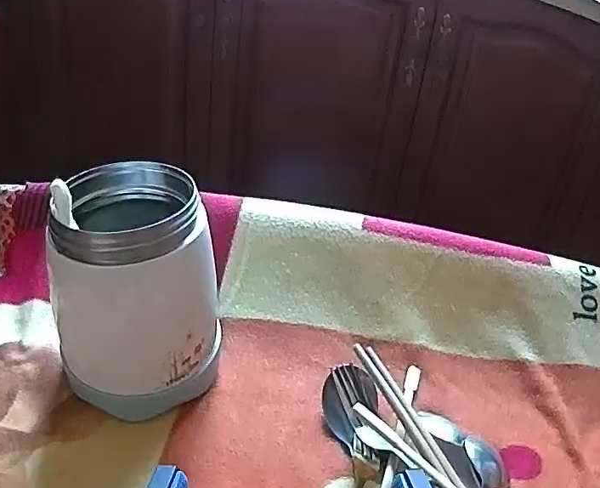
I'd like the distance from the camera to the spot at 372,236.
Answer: 40 cm
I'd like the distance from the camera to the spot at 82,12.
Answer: 96 cm
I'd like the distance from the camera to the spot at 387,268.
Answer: 39 cm
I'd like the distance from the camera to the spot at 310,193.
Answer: 115 cm
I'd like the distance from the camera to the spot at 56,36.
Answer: 99 cm
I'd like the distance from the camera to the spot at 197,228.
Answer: 27 cm
